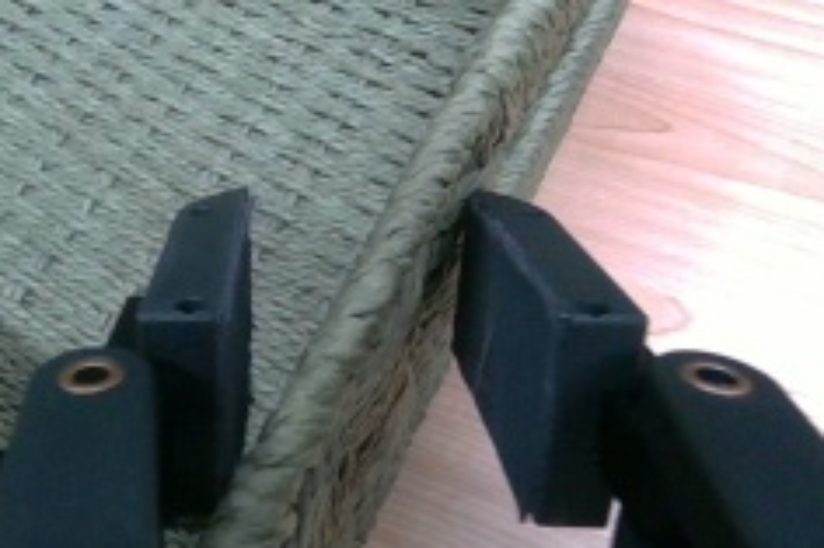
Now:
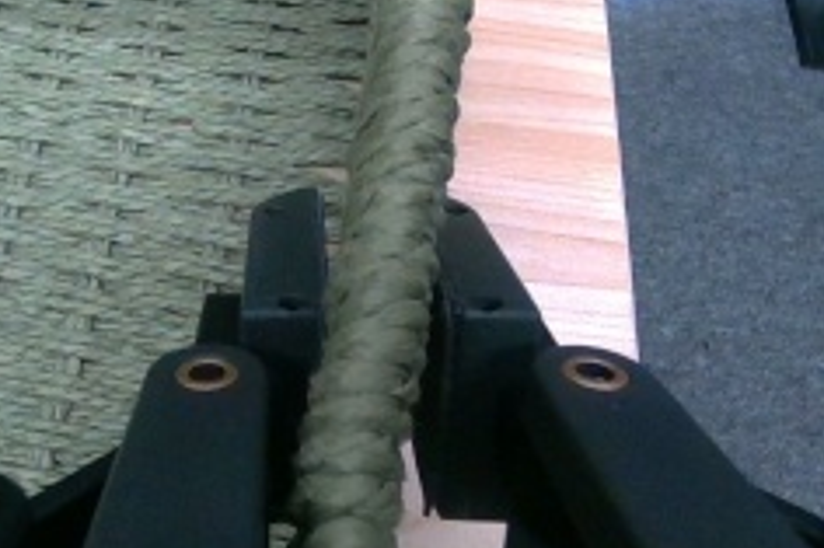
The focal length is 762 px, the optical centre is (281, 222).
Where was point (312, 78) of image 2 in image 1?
out of view
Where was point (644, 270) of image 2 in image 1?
out of view
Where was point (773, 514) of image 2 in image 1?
on the gripper
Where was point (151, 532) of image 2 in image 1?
on the gripper
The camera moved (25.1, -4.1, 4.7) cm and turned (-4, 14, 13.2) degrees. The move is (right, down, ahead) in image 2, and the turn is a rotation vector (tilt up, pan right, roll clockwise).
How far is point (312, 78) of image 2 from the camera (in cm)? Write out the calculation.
Same point in image 1: out of view, so can't triangulate
Estimated depth ≈ 21.0 cm
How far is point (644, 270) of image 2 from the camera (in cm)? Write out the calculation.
Same point in image 1: out of view, so can't triangulate
Estimated depth ≈ 88.8 cm
